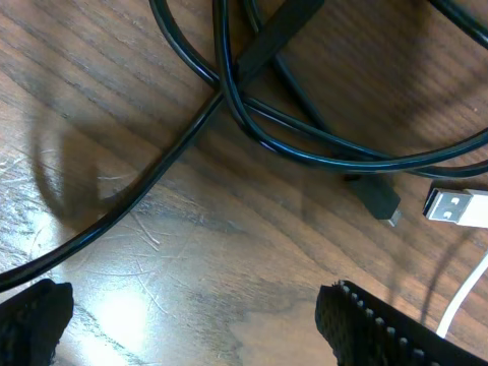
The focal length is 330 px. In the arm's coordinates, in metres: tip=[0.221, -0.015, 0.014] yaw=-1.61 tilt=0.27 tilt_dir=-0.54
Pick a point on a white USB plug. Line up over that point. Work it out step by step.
White USB plug: pixel (469, 207)
Spot straight below the gripper: (184, 258)
Error right in the image ≈ 0.107 m
Error up in the image ≈ 0.018 m
Image right, in the arm's axes = (cos(yaw), sin(yaw)) = (cos(-1.61), sin(-1.61)) = (-0.039, -0.999)
Image up, in the arm's axes = (-sin(yaw), cos(yaw)) = (0.999, -0.039)
Move = error right · image right + error up · image up = 0.107 · (-0.039, -0.999) + 0.018 · (0.999, -0.039) = (0.014, -0.108) m
Target = tip + move = (0.221, -0.015) + (0.014, -0.108) = (0.235, -0.123) m
Length of the move = √(0.014² + (-0.108)²) = 0.109 m
Lined up before the move (within 0.02 m)? 0.109 ≥ 0.02, so no
